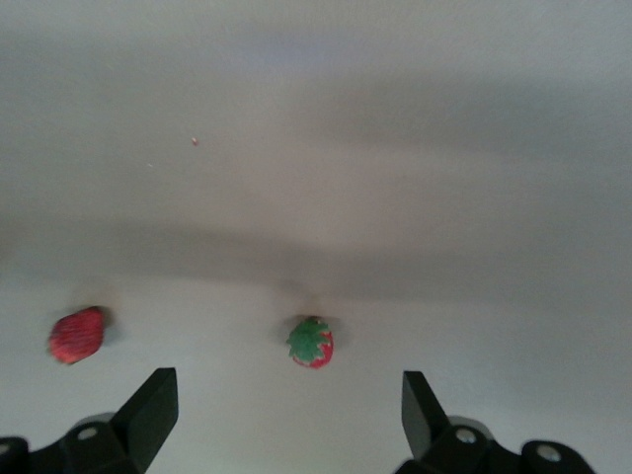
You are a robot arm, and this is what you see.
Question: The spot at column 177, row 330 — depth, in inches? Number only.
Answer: 10.8

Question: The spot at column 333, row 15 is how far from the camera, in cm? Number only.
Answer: 18.1

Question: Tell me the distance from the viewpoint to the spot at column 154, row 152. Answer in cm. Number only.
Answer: 21.2

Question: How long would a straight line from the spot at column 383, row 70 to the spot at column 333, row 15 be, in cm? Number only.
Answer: 3.6

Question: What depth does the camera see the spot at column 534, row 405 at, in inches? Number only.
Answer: 12.4

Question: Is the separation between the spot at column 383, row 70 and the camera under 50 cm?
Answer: Yes

